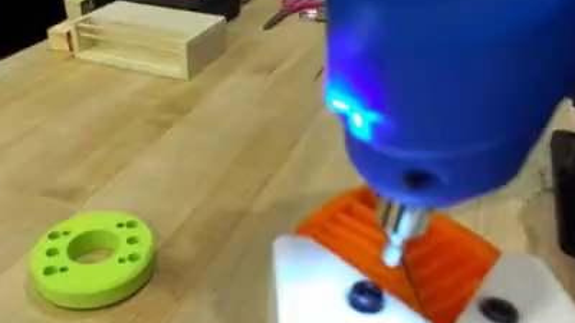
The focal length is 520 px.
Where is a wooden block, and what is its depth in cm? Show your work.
Pixel: (155, 40)
Endpoints: (74, 28), (223, 50)
Size in the image = √((223 - 74)² + (50 - 28)²) = 151 px
Real size ≈ 21.1 cm
Distance = focal length · real size / size in the image = 520 · 21.1 / 151 = 72.7 cm
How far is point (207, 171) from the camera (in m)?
0.505
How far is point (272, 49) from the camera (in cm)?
77.4
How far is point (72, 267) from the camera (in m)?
0.367
